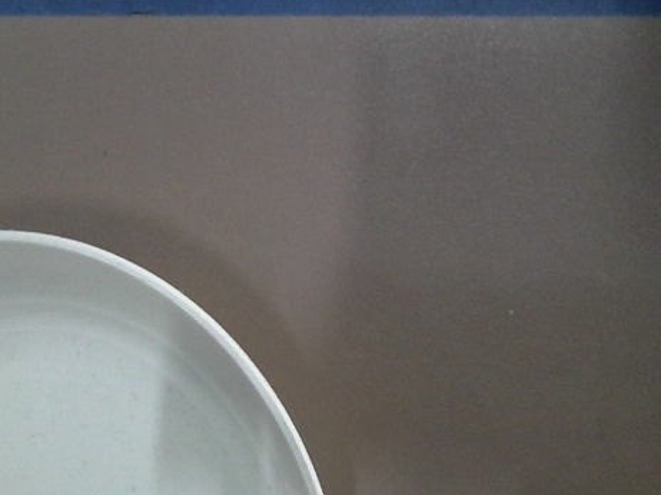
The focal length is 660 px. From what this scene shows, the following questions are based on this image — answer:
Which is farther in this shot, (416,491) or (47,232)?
(47,232)

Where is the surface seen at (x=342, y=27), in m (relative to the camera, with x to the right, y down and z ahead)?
(0.004, -0.067, 0.203)

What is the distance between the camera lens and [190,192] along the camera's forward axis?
0.205 metres

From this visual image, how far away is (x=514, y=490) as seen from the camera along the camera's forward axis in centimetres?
17.9

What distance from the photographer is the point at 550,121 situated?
0.189 m

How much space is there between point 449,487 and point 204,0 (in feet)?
0.543

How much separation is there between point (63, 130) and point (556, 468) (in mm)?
182

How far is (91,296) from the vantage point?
193mm

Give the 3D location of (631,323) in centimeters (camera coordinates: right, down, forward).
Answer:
(8.1, 2.1, 18.0)

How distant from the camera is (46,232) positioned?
0.213m

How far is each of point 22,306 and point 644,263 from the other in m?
0.181

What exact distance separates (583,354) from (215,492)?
110mm

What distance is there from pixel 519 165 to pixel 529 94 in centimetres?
2.1

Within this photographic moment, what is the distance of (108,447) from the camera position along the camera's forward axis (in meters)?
0.195

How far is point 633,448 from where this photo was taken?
0.176 m

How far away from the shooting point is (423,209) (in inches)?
7.58

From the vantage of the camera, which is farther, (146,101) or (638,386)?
(146,101)

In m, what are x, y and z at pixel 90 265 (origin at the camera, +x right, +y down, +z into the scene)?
(-0.069, 0.005, 0.187)

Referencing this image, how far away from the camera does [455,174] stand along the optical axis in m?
0.192

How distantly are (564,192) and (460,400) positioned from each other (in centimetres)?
6.5
